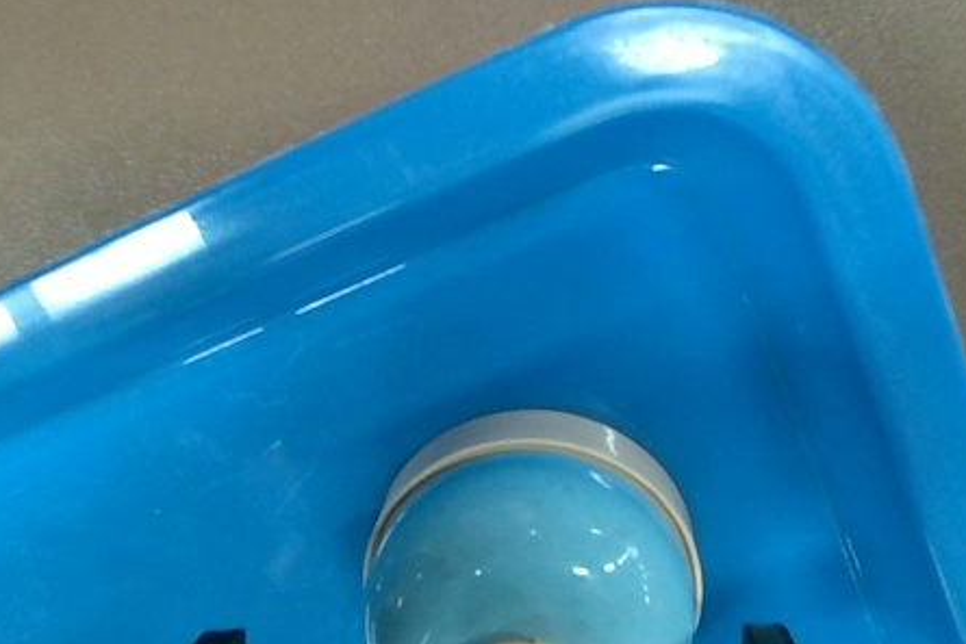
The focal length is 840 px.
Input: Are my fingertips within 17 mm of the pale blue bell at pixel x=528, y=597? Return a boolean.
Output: False
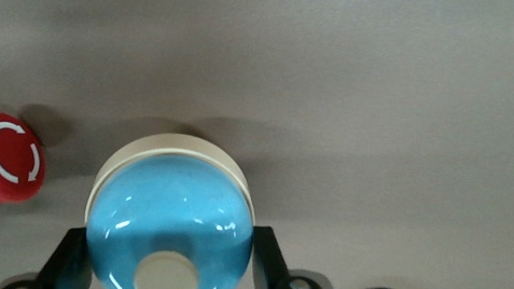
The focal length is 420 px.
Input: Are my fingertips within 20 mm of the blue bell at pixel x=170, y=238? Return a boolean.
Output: False
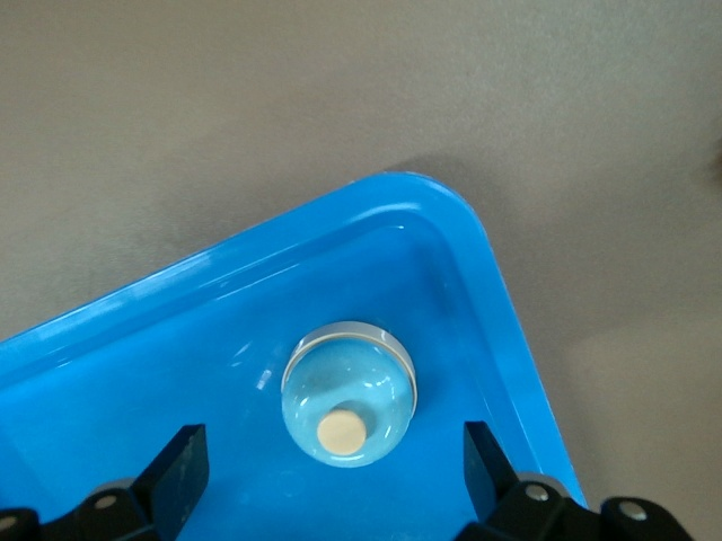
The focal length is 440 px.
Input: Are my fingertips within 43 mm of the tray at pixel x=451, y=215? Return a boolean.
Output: False
